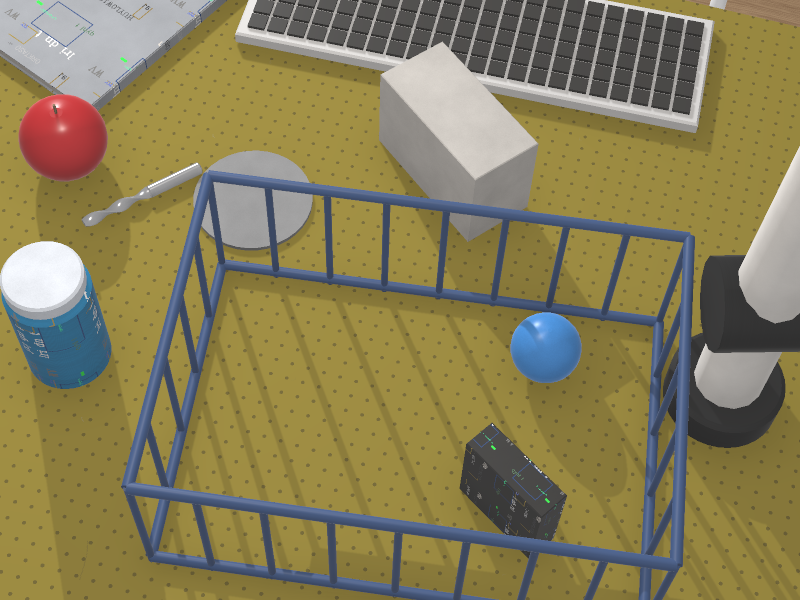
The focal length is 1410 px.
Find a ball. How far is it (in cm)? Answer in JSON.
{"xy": [546, 347], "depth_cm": 110.3}
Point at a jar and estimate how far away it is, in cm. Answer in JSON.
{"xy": [55, 314], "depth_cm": 103.6}
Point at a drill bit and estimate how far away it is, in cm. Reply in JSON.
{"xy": [145, 193], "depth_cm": 122.4}
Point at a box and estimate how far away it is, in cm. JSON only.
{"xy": [455, 137], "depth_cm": 115.8}
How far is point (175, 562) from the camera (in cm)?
105.1
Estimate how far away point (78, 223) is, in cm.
121.5
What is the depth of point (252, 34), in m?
1.312
